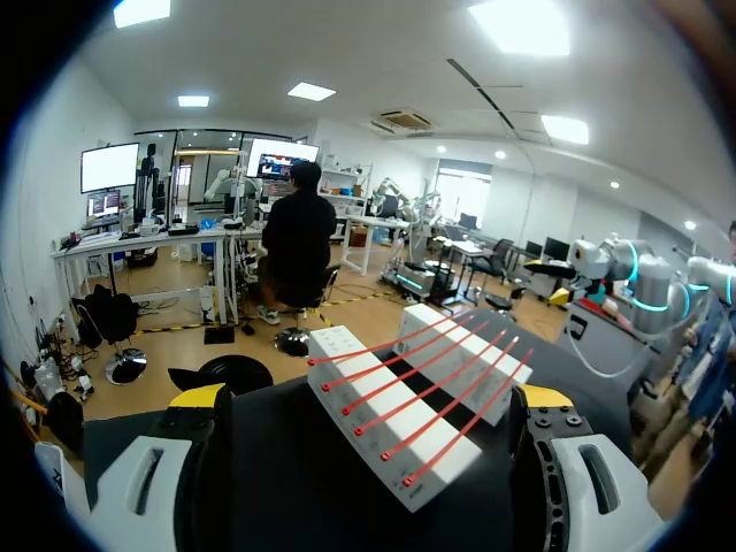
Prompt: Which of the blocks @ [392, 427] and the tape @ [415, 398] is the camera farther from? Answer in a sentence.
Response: Of the two, the blocks @ [392, 427] and the tape @ [415, 398], the farther is the tape.

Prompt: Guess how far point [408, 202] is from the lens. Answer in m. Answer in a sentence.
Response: The scene depth at point [408, 202] is 2.80m.

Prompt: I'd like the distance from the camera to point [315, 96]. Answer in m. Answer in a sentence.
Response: Point [315, 96] has a depth from the camera of 2.85m.

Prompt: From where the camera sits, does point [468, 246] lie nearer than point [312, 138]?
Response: yes

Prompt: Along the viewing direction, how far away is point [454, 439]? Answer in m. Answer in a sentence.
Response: The range from the camera to point [454, 439] is 0.20m.

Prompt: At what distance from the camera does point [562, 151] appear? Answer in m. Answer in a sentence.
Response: Point [562, 151] appears at a camera distance of 2.36m.

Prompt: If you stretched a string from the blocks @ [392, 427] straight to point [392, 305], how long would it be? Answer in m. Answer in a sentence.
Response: As the crow flies, the blocks @ [392, 427] to point [392, 305] is 2.44m.

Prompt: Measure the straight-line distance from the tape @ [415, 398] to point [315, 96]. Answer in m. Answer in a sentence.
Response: The tape @ [415, 398] and point [315, 96] are 4.12m apart.

